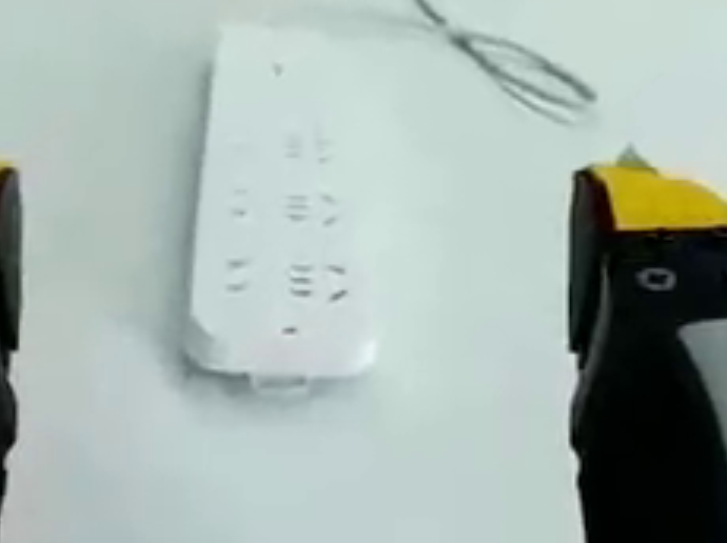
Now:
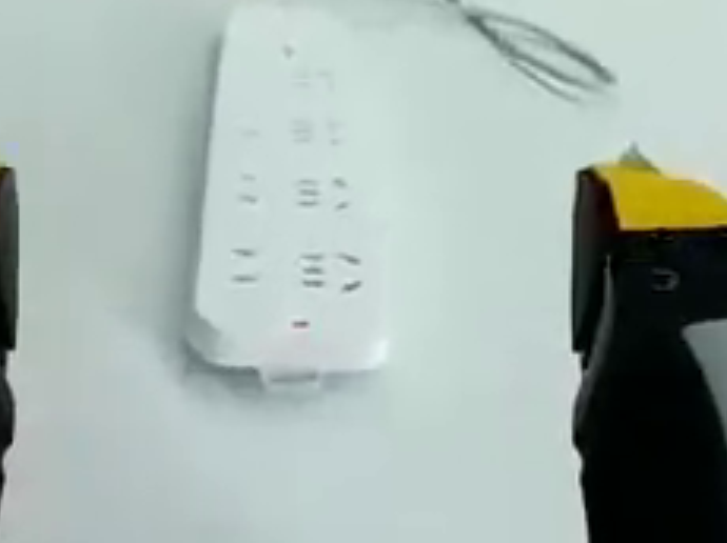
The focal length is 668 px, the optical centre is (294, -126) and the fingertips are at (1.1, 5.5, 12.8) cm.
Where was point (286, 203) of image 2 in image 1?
[276, 216]
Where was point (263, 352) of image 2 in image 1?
[255, 357]
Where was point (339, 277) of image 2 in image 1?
[327, 287]
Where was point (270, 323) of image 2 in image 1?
[261, 330]
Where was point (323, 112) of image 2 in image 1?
[313, 130]
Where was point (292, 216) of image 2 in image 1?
[282, 228]
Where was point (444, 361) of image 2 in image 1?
[432, 368]
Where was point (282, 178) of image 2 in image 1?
[273, 192]
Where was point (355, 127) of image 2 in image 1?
[343, 145]
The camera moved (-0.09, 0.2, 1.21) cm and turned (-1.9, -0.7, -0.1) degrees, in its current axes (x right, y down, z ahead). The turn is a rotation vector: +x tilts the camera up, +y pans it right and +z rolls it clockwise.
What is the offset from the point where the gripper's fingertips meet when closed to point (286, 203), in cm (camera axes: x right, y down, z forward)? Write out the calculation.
Same point in image 1: (276, 216)
Lens distortion: too large to triangulate
Estimated depth ~ 24.5 cm
Right of the camera ~ -0.4 cm
Down from the camera ~ 13.2 cm
Offset = (right, down, depth) - fingertips = (-0.4, 13.2, 24.5) - (1.1, 5.5, 12.8) = (-1.5, 7.7, 11.7) cm
Between the fingers? no
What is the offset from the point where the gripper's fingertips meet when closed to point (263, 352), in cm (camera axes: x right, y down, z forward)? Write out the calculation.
Same point in image 1: (255, 357)
Lens distortion: too large to triangulate
Estimated depth ~ 18.5 cm
Right of the camera ~ -1.1 cm
Down from the camera ~ 16.3 cm
Offset = (right, down, depth) - fingertips = (-1.1, 16.3, 18.5) - (1.1, 5.5, 12.8) = (-2.2, 10.8, 5.7) cm
Between the fingers? no
